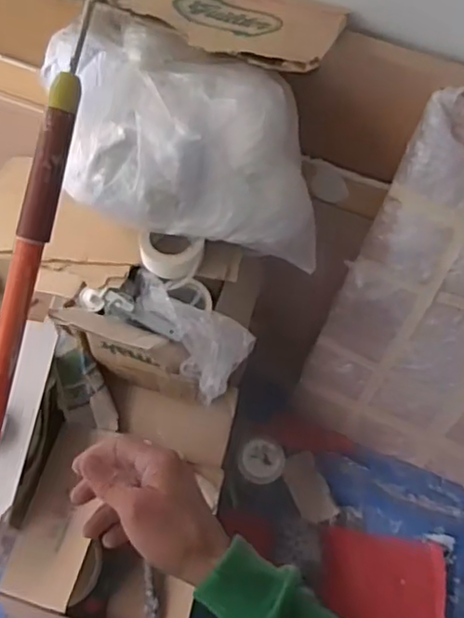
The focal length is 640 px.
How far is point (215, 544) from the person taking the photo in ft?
1.479

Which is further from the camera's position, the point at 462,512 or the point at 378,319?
the point at 462,512

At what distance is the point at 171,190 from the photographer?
0.990 m

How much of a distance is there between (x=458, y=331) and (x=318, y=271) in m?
0.327

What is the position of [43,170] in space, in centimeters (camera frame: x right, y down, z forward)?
(-13.2, -9.7, 43.8)

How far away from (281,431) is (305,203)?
68.0 cm

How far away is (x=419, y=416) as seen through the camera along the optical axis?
1.483 m

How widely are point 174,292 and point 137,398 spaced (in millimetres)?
349

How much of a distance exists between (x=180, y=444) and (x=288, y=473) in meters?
0.288

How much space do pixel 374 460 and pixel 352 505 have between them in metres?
0.114

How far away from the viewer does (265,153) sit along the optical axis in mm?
1013

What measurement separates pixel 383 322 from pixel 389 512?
47.9 centimetres

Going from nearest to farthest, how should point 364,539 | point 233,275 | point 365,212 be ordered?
point 233,275 < point 365,212 < point 364,539

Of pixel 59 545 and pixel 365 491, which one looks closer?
pixel 59 545

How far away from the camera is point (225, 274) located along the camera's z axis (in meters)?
1.138

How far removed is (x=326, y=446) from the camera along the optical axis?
1541 mm

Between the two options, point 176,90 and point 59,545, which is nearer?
point 176,90

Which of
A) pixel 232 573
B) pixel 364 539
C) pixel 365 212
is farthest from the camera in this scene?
pixel 364 539

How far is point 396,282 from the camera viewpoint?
126.8cm

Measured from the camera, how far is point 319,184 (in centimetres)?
129.4

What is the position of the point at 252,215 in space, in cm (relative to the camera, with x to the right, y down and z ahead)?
(3.3, -15.5, 105.5)

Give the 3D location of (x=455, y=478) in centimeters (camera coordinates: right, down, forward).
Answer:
(51.6, 39.2, 157.1)

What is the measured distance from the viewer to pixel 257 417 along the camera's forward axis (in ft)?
5.190
